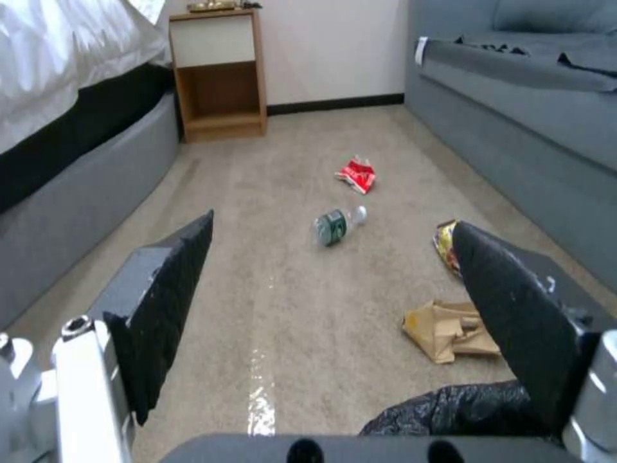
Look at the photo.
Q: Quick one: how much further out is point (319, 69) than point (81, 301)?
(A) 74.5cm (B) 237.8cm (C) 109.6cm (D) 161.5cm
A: (C)
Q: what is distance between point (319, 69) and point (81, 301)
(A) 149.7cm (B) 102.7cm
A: (A)
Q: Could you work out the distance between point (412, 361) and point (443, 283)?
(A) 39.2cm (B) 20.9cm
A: (B)
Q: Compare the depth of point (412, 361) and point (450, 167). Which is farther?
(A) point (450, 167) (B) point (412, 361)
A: (A)
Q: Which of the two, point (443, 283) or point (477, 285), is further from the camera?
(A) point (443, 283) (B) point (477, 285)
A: (A)
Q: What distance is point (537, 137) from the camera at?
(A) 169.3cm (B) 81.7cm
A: (B)
